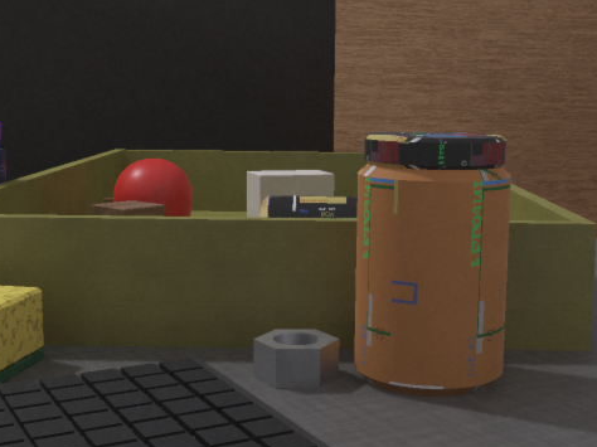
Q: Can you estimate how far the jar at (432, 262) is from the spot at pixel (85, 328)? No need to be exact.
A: about 9 inches
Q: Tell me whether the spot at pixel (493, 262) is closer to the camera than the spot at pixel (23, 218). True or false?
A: true
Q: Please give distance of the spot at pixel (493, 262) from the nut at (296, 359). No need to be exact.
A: about 4 inches
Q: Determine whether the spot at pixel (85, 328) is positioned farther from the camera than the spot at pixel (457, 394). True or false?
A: true
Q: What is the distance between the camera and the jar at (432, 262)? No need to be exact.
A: about 17 inches
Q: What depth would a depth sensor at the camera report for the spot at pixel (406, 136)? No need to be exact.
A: about 18 inches
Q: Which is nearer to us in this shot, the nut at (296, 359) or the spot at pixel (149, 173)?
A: the nut at (296, 359)
